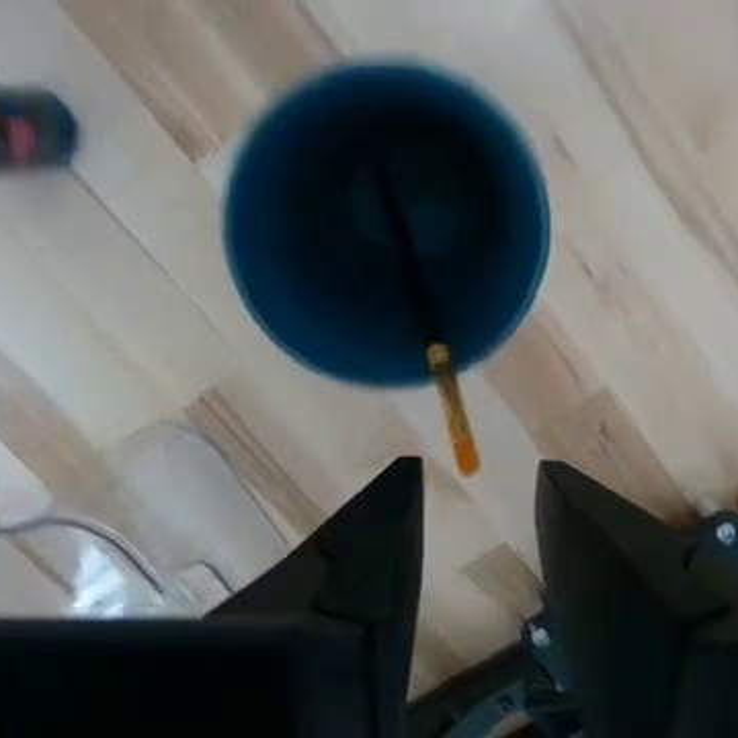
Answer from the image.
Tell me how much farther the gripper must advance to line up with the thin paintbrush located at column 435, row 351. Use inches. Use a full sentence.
Moving straight along its axis, the tool tip reaches the level of the thin paintbrush located at column 435, row 351 after 3 inches.
